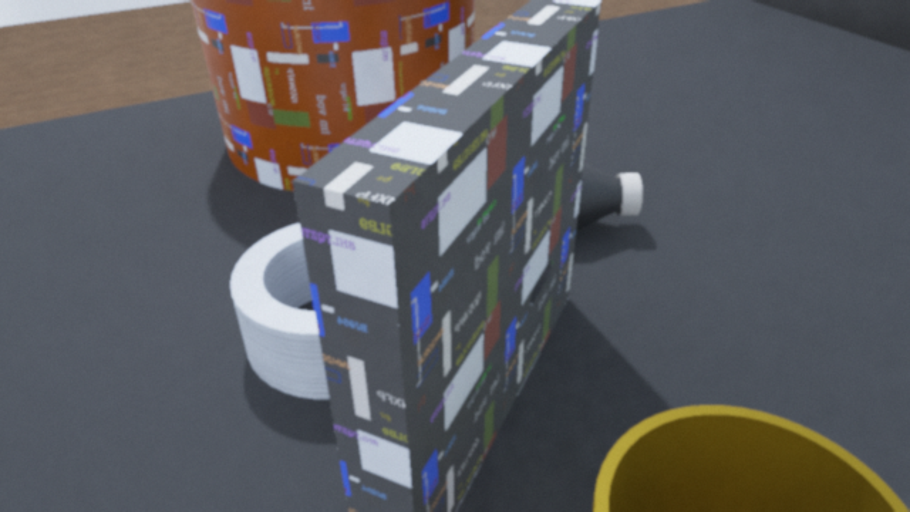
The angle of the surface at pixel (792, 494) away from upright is 6 deg.
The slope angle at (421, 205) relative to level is 90 deg.
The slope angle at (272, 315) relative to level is 0 deg.
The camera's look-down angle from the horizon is 36 deg.
